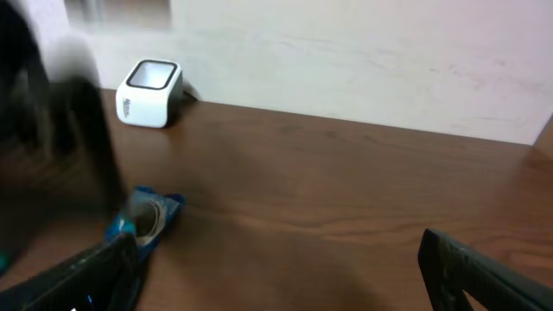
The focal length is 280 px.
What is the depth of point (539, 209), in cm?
40.9
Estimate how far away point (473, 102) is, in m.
0.559
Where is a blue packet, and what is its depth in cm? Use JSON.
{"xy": [149, 215], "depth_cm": 26.9}
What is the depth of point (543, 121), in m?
0.570
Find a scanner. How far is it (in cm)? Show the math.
Position in the image: (149, 93)
Endpoints: (117, 88), (181, 97)
Size in pixels = sqrt((181 - 117)^2 + (97 - 88)^2) = 65 px
Actual size: about 10.6 cm
Depth = focal length * actual size / size in pixels = 280 * 10.6 / 65 = 45.7 cm
